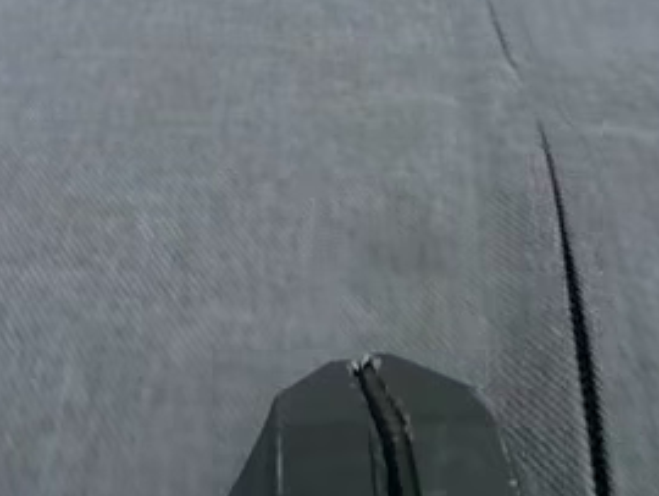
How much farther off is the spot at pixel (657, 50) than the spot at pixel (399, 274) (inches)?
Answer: 2.2 inches
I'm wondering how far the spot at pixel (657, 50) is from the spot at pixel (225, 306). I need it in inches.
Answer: 4.0 inches
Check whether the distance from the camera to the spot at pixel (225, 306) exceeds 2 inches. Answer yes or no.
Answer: yes
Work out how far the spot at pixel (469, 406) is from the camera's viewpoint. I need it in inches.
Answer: 3.0 inches
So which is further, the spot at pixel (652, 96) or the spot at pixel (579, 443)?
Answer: the spot at pixel (652, 96)
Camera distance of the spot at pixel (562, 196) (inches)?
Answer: 5.2 inches
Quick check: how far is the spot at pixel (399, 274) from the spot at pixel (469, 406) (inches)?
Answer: 1.6 inches
